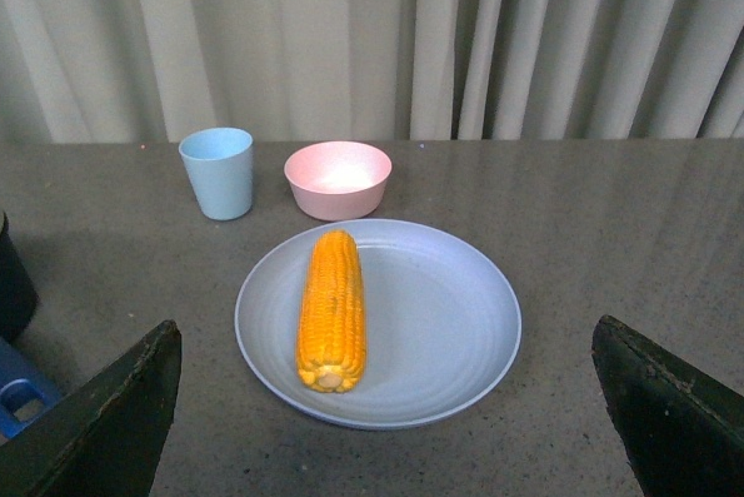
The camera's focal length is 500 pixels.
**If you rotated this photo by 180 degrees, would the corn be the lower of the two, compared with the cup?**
no

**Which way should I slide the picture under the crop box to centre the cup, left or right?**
right

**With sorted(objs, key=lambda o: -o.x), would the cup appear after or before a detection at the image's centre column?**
after

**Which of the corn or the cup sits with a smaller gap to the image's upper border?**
the cup

